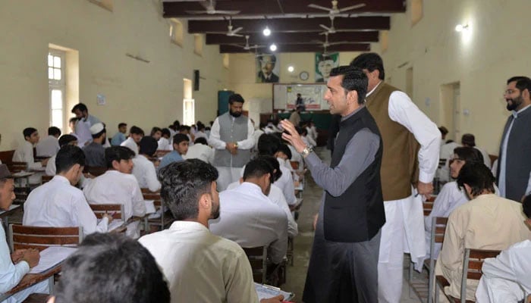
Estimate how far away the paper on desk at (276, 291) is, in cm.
191.8
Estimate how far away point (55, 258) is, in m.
2.418
